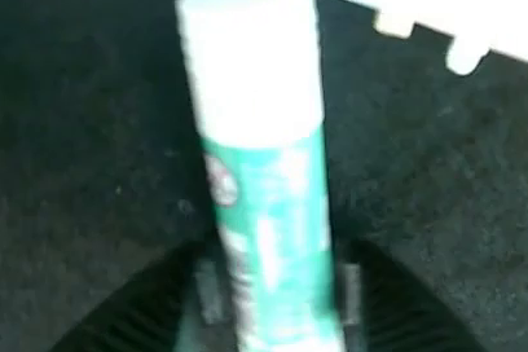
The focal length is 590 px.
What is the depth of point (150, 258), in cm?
14.8
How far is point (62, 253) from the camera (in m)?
0.15
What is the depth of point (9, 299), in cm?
15.8
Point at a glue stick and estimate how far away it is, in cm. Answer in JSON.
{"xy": [249, 31], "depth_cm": 10.3}
